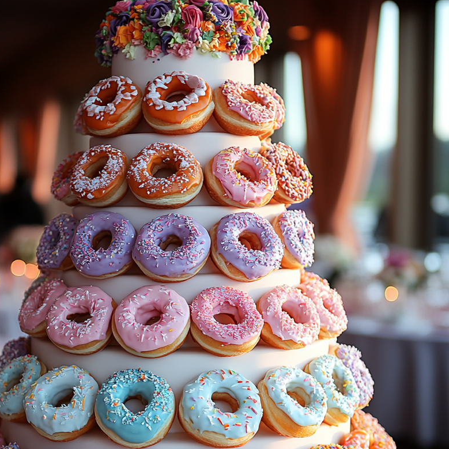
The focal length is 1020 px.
<question>What depth would a depth sensor at the camera report for the white fondant tier at pixel (x=185, y=64)?</question>
<answer>It's roughly 1.14 m from the lens.</answer>
<question>Please report the distance between the lens and the spot at (x=162, y=64).</question>
<answer>1.14 m.</answer>
<question>What depth would a depth sensor at the camera report for the buttercream flower topper?</question>
<answer>1.12 m or so.</answer>
<question>In this picture, how far from the camera is the purple frosted donut at pixel (x=176, y=257)?</question>
<answer>The camera is 1.06 m from the purple frosted donut at pixel (x=176, y=257).</answer>
<question>Depth to the spot at (x=282, y=370), please.</question>
<answer>It's 1.07 m away.</answer>
<question>please estimate depth for the light blue frosted donut at pixel (x=216, y=417)</question>
<answer>Its depth is about 1.02 m.</answer>
<question>How far away does the spot at (x=181, y=319) sit from the point where this was shot?</question>
<answer>I'd say 1.05 m.</answer>
